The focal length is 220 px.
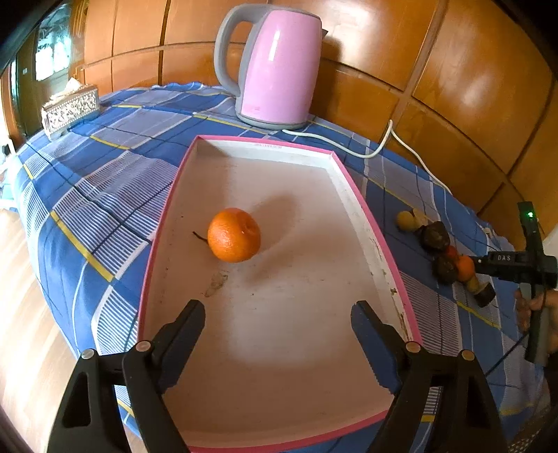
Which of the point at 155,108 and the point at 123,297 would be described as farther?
the point at 155,108

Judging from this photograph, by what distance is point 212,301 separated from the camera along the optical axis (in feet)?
0.472

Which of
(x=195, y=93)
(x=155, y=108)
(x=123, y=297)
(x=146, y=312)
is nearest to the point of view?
(x=146, y=312)

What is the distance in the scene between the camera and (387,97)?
36.8cm

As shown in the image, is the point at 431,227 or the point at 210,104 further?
the point at 210,104

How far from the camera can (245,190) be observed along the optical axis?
22.3 centimetres

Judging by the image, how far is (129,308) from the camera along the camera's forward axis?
0.124 meters

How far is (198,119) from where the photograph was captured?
13.28 inches

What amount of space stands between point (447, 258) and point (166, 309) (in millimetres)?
315

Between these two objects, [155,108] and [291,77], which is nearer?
[291,77]

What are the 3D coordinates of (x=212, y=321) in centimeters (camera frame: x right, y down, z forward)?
(-4.4, 5.4, 13.4)

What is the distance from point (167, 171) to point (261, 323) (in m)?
0.205

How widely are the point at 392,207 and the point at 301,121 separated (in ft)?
0.752

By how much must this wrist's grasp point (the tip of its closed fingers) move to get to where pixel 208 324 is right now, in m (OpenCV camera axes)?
(-0.046, 0.021, 0.002)

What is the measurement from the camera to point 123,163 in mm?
225

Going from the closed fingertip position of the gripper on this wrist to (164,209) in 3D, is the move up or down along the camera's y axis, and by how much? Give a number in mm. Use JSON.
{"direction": "up", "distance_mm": 61}

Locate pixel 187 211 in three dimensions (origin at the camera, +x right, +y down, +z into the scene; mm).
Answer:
(-85, -29, 189)

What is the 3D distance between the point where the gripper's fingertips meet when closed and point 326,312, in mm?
50

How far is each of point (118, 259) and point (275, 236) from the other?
0.468 ft

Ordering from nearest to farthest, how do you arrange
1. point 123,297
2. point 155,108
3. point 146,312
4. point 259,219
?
point 146,312, point 123,297, point 259,219, point 155,108

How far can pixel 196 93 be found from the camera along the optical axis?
1.487 ft

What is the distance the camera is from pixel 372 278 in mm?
186

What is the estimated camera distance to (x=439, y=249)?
0.233 m

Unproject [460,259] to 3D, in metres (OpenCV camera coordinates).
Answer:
(0.270, 0.024, 0.228)

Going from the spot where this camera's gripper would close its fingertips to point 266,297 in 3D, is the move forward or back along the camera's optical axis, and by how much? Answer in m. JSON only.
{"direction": "forward", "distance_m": 0.024}

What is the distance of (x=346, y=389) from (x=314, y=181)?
0.752ft

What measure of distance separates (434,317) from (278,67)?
0.412 metres
